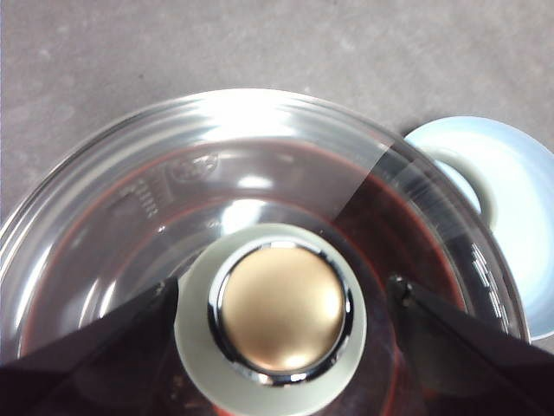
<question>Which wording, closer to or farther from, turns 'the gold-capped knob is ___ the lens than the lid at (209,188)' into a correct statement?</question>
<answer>Closer to.</answer>
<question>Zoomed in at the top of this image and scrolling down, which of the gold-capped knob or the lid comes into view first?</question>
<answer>The lid.</answer>
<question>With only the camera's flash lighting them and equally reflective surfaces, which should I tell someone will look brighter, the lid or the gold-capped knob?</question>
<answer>The gold-capped knob.</answer>
